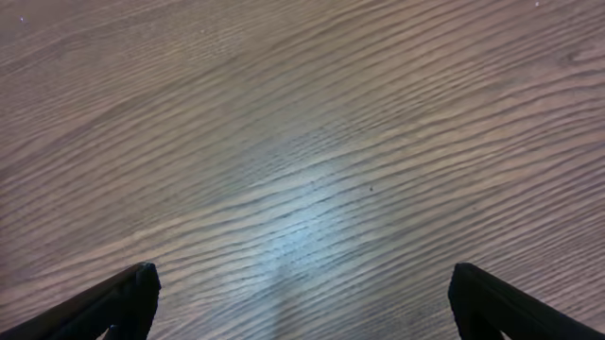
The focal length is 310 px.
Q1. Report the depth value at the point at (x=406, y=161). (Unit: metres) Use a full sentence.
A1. The estimated depth of the point at (x=406, y=161) from the camera is 0.227 m.

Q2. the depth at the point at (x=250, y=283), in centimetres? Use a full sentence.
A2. From the viewpoint of this photo, the point at (x=250, y=283) is 21.2 cm away.

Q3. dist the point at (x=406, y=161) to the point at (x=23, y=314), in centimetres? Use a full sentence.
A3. The vector from the point at (x=406, y=161) to the point at (x=23, y=314) has a length of 30.2 cm.

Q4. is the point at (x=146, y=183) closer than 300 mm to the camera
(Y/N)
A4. Y

